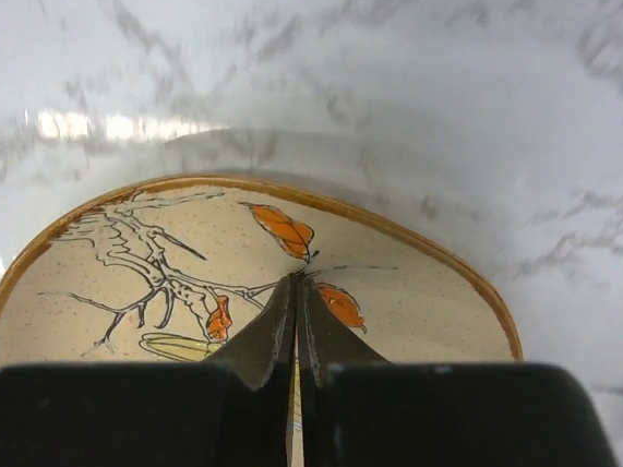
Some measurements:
The spot at [547, 316] is at a depth of 176 mm.
The distance from the camera to the spot at [502, 48] comes out to 129 mm.
Relative to the camera, the spot at [275, 21] sits at a depth of 123 mm.
Along the camera's viewing axis, the spot at [191, 67] is 128 mm out.
